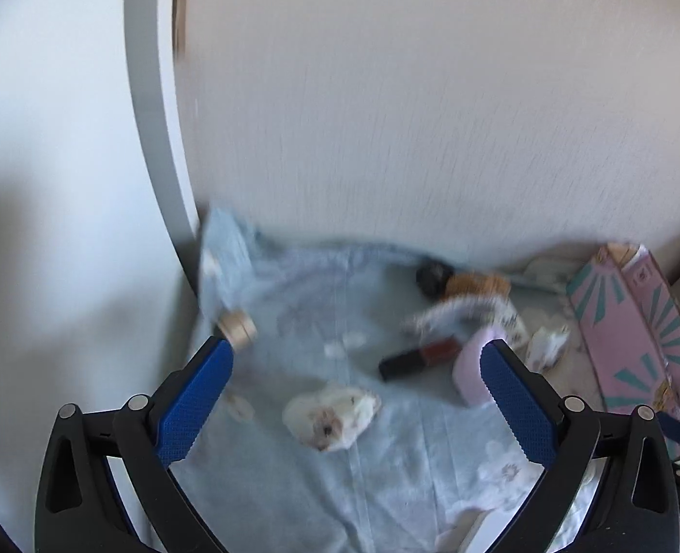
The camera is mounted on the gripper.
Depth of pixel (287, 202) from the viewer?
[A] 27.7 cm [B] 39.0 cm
[A] 27.7 cm
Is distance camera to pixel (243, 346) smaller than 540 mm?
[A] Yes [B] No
[A] Yes
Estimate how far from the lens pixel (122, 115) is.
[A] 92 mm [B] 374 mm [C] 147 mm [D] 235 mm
[C] 147 mm
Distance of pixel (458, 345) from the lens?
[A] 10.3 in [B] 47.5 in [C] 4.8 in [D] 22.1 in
[A] 10.3 in
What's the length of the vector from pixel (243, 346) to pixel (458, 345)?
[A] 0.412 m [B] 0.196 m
[B] 0.196 m
